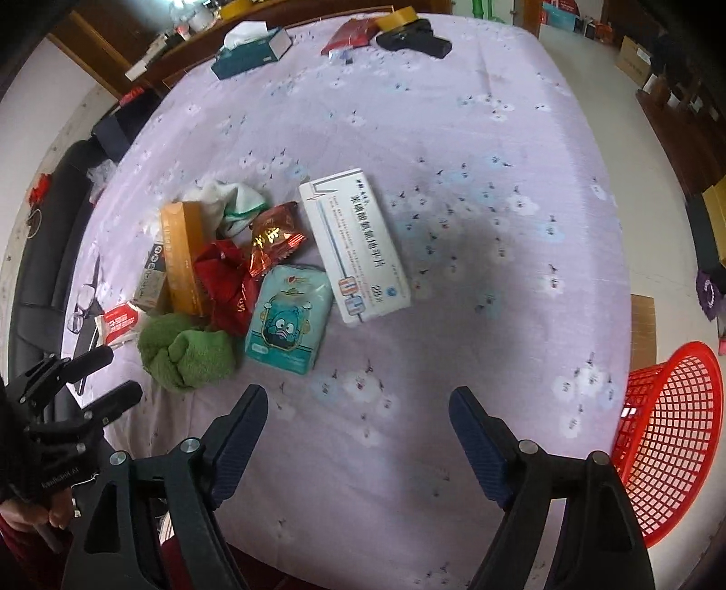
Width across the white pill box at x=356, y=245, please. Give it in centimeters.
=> Roughly 5.2 centimeters.
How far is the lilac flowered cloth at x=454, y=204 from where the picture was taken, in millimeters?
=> Roughly 208 millimeters.
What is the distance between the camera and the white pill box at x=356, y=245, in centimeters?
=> Roughly 19.1 centimeters.
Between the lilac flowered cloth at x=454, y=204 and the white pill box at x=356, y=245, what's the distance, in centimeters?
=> Roughly 9.3 centimeters.
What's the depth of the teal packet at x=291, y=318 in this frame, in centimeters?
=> Roughly 19.9 centimeters.
